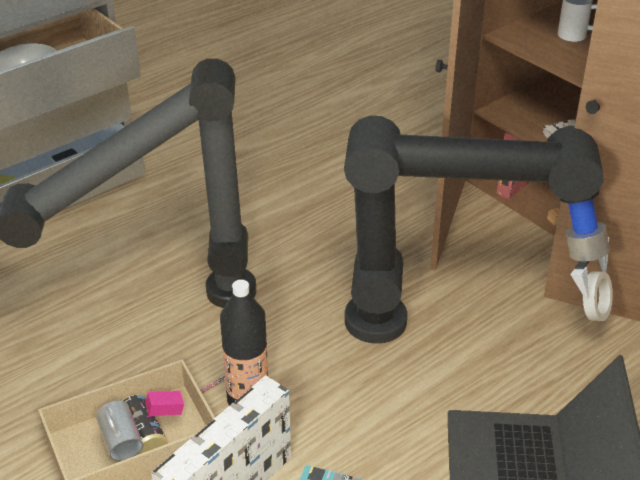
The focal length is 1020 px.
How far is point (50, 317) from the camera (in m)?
2.304
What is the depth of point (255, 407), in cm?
183.6
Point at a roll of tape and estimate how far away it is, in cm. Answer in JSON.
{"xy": [603, 296], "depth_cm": 219.8}
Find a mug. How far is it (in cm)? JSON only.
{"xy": [119, 430], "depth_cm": 190.4}
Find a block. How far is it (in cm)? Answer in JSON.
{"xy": [164, 403], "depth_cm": 199.0}
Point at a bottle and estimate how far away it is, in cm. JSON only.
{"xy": [243, 342], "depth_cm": 195.3}
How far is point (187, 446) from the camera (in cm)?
176.7
